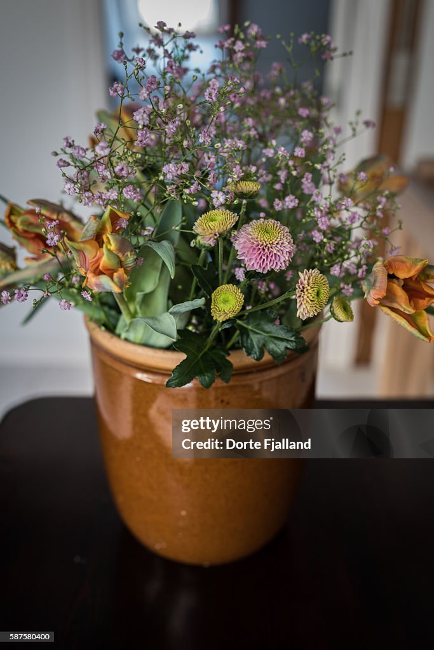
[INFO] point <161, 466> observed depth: 763 mm
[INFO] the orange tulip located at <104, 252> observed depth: 613 mm
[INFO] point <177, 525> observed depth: 796 mm
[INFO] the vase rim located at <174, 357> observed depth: 710 mm
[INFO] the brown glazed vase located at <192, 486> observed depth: 764 mm
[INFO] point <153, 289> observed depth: 711 mm
